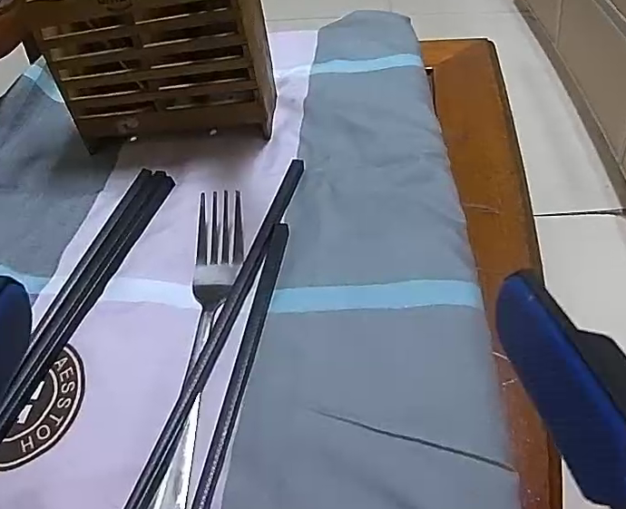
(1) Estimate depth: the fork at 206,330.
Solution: about 26.5 centimetres
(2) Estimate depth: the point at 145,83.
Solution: about 34.0 centimetres
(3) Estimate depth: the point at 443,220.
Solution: about 28.8 centimetres
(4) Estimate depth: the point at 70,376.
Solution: about 25.0 centimetres
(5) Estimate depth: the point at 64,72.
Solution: about 33.5 centimetres
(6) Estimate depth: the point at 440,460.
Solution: about 19.7 centimetres
